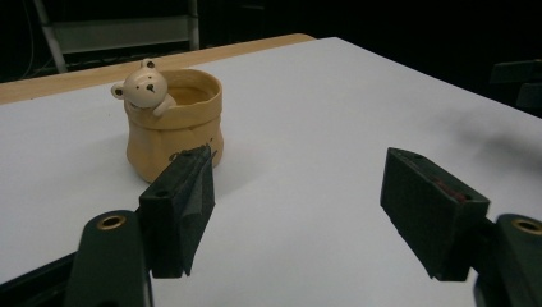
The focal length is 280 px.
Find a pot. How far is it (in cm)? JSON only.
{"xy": [174, 125], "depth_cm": 21.0}
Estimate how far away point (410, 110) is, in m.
0.422
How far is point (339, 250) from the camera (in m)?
0.220
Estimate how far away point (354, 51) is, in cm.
59.9
